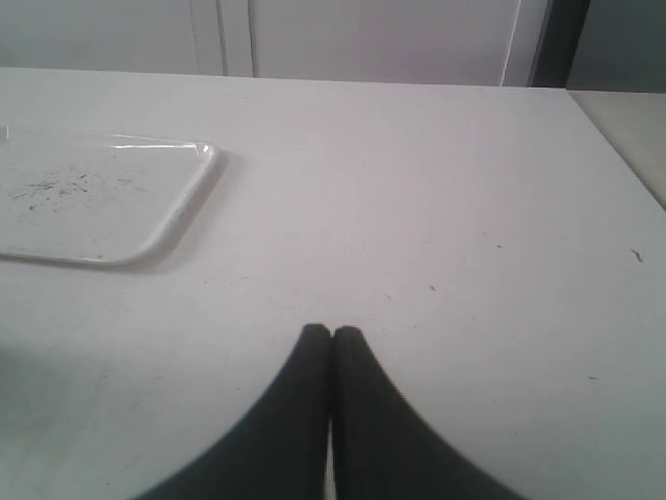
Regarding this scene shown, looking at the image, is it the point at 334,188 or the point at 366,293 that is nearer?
the point at 366,293

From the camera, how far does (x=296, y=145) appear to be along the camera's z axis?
54.0 cm

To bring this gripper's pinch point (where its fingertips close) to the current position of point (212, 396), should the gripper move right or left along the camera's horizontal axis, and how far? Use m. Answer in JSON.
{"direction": "left", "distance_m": 0.066}

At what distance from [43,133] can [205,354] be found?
1.194ft

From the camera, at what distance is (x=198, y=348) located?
31.8 cm

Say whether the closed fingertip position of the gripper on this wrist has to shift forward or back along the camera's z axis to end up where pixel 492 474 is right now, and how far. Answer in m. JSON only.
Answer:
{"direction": "forward", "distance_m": 0.139}

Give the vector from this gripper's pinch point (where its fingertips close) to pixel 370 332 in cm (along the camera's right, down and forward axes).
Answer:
(2.6, 3.5, 21.1)

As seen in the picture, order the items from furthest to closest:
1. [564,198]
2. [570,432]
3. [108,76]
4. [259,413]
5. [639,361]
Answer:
[108,76]
[564,198]
[639,361]
[570,432]
[259,413]

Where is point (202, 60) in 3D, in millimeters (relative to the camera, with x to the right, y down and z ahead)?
(-192, -249, 765)

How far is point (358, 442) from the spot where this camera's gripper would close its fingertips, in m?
0.05

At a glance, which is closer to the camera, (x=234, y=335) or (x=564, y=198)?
(x=234, y=335)

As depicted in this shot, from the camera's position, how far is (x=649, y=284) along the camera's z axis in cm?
37.8

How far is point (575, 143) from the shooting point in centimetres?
55.8

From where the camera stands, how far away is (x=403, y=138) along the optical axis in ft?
1.83

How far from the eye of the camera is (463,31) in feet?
2.37

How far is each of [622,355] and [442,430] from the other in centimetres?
13.3

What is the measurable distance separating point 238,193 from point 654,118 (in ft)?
1.66

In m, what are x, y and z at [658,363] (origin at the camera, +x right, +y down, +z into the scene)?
(0.201, 0.083, 0.319)

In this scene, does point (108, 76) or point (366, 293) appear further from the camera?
point (108, 76)

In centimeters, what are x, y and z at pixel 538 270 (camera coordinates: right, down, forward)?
(15.5, 3.1, 38.7)

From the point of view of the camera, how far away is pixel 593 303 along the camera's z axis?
14.16 inches

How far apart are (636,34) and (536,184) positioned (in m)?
0.51

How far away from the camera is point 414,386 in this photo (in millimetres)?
299

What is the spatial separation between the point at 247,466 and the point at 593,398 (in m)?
0.29

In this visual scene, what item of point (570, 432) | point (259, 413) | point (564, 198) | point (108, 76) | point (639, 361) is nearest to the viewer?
point (259, 413)

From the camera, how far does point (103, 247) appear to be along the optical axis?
0.39m

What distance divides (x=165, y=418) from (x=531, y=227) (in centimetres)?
31.5
